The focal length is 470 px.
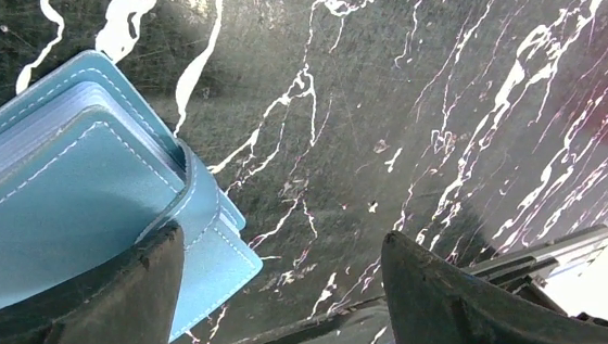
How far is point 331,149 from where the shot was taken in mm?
216

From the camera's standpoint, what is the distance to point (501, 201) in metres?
0.381

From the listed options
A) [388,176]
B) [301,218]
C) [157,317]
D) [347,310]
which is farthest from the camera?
[347,310]

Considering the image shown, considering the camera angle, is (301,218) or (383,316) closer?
(301,218)

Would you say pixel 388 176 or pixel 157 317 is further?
pixel 388 176

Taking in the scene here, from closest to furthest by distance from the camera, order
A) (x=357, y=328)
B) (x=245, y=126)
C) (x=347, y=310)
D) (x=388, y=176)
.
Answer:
(x=245, y=126)
(x=388, y=176)
(x=347, y=310)
(x=357, y=328)

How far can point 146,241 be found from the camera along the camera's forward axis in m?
0.128

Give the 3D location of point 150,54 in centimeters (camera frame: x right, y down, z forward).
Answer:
(-4.6, -3.5, 13.9)

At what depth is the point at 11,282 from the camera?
0.405 ft

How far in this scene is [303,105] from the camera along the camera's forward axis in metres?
0.188

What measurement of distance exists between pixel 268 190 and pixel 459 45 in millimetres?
112

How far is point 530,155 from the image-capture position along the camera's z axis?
35.7 centimetres

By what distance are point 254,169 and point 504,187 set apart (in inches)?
9.58

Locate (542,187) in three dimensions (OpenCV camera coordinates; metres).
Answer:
(0.208, 0.014, 0.416)

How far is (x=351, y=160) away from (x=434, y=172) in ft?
0.262

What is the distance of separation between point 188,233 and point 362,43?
0.326 ft

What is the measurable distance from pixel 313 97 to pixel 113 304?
120mm

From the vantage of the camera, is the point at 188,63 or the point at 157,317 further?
the point at 188,63

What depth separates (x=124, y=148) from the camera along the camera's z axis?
0.116 meters

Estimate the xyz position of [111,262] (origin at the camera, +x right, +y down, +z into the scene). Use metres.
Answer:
(-0.045, 0.021, 0.108)

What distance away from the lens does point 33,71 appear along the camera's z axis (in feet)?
0.402

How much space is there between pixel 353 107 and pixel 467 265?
0.950 feet

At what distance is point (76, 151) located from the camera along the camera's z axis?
0.110 meters
